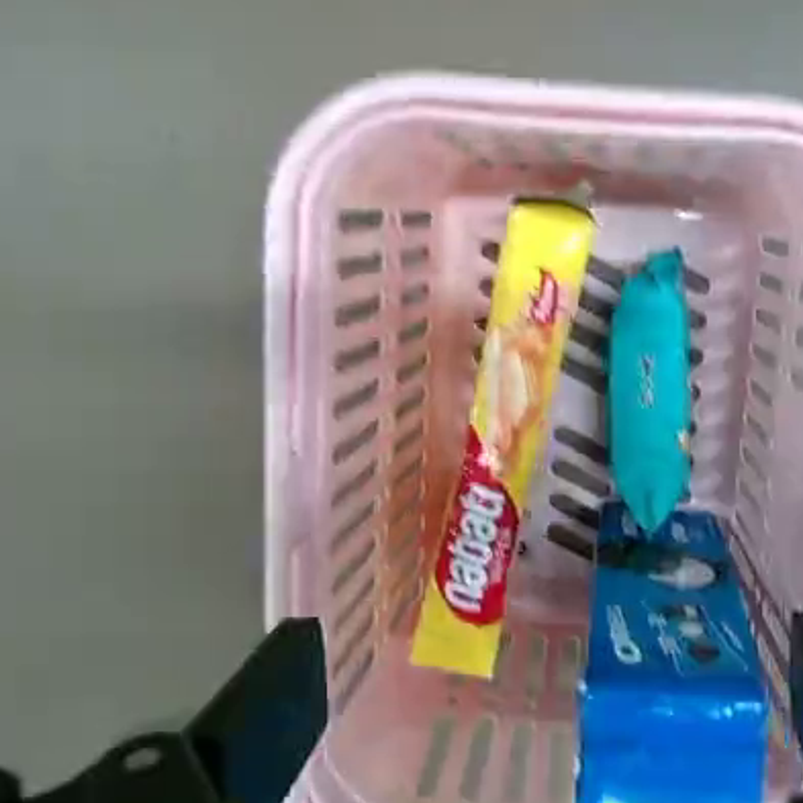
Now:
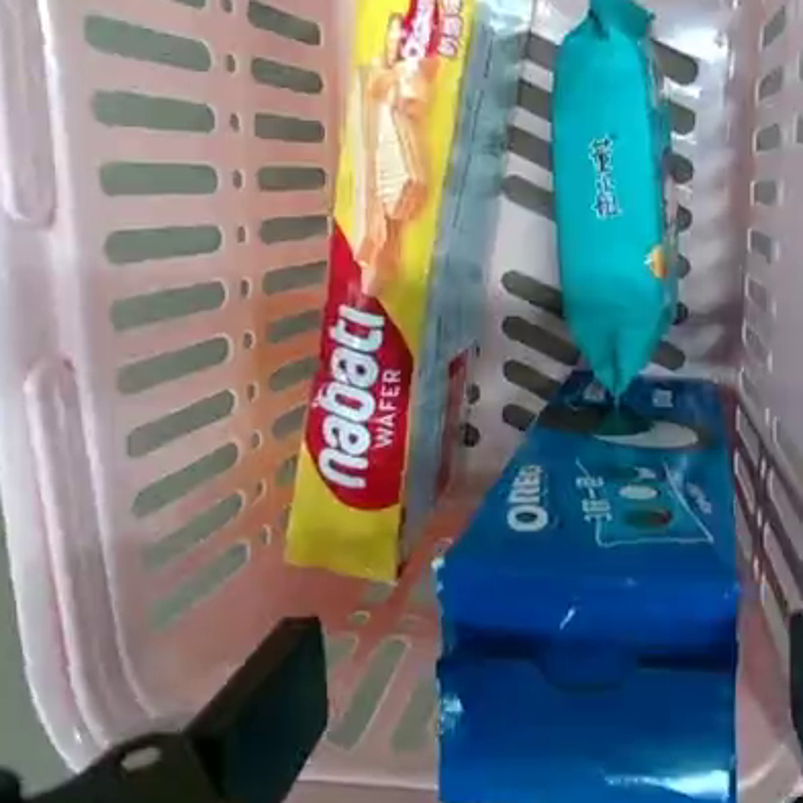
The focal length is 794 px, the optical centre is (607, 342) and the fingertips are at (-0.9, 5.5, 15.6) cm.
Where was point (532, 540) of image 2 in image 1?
[636, 671]
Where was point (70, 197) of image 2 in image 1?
[322, 429]
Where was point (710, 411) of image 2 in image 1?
[715, 543]
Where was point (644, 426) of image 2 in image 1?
[674, 561]
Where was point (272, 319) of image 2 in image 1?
[395, 476]
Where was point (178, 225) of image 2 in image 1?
[361, 427]
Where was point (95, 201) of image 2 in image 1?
[331, 426]
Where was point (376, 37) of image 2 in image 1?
[515, 309]
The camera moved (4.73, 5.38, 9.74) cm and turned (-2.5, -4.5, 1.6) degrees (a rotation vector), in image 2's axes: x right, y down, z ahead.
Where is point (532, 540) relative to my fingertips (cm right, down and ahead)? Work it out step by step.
Same point in image 1: (636, 671)
Lens distortion: small
With the camera's turn undone = (636, 671) rotated by (2.5, 4.5, -1.6) degrees = (706, 631)
Parallax in x = 706 - 532 = 174 px
Pixels from centre = 706 - 607 = 99 px
Depth = (focal length × move right - pixels from centre × move ahead) / parallax = (794 × 4.73 - 99 × 9.74) / 174 = (3755.62 - 964.26) / 174 = 2791.36 / 174 = 16.0 cm
Right of the camera = (x - centre x) × depth / focal length = (532 - 607) × 16.0 / 794 = -1.5 cm
Down from the camera = (y - centre y) × depth / focal length = (540 - 342) × 16.0 / 794 = 4.0 cm
Offset = (right, down, depth) - fingertips = (-1.5, 4.0, 16.0) - (-0.9, 5.5, 15.6) = (-0.6, -1.5, 0.4) cm
Would closing now pinch that exact spot? maybe
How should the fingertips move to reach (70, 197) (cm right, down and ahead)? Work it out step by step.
Same point in image 1: (322, 429)
Lens distortion: small
With the camera's turn undone = (322, 429) rotated by (2.5, 4.5, -1.6) degrees = (394, 399)
Parallax in x = 394 - 70 = 324 px
Pixels from centre = 394 - 607 = -213 px
Depth = (focal length × move right - pixels from centre × move ahead) / parallax = (794 × 4.73 - (-213) × 9.74) / 324 = (3755.62 - (-2074.62)) / 324 = 5830.24 / 324 = 18.0 cm
Right of the camera = (x - centre x) × depth / focal length = (70 - 607) × 18.0 / 794 = -12.2 cm
Down from the camera = (y - centre y) × depth / focal length = (197 - 342) × 18.0 / 794 = -3.3 cm
Offset = (right, down, depth) - fingertips = (-12.2, -3.3, 18.0) - (-0.9, 5.5, 15.6) = (-11.3, -8.8, 2.4) cm
Would closing now pinch that exact spot? no
